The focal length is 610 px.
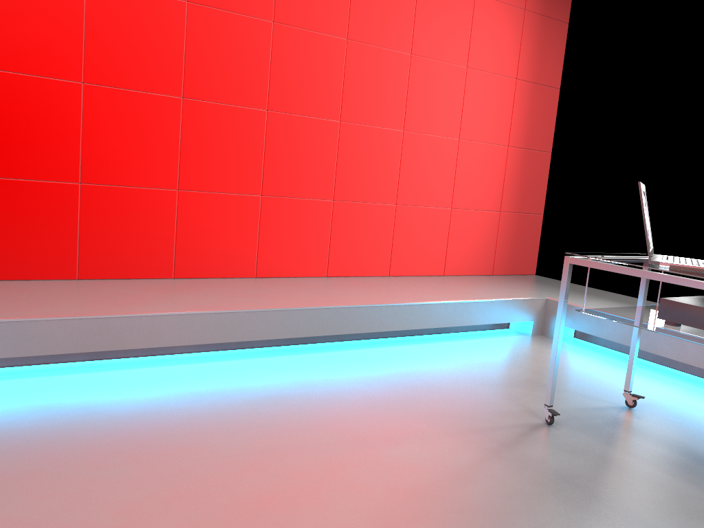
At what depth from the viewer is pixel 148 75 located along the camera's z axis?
3.20 metres

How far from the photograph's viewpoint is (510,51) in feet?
14.8

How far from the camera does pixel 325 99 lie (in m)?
3.77

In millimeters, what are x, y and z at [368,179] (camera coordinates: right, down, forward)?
(111, -557, 4030)

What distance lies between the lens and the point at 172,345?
2682mm

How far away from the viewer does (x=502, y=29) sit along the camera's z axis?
4.43 meters

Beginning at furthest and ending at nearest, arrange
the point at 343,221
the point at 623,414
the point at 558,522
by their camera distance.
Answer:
the point at 343,221
the point at 623,414
the point at 558,522

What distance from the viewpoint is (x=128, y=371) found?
2.60 metres

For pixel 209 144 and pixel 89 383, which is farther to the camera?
pixel 209 144

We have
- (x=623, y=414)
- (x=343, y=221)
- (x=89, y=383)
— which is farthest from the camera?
(x=343, y=221)

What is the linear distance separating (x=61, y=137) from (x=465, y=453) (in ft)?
7.95

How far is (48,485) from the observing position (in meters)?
1.66

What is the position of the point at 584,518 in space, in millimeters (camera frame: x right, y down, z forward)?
(664, 725, 1739)

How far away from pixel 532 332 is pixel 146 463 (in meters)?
2.76

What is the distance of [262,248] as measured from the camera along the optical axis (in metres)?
3.70

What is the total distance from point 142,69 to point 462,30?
2.22 m

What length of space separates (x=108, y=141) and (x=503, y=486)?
2.51 meters

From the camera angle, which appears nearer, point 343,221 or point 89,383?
point 89,383

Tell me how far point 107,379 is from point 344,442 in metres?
1.06

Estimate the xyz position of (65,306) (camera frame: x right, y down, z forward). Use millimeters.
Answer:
(-1220, 183, 2597)

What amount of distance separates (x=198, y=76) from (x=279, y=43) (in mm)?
536

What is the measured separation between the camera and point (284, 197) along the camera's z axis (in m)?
3.73

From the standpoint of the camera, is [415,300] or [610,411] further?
[415,300]
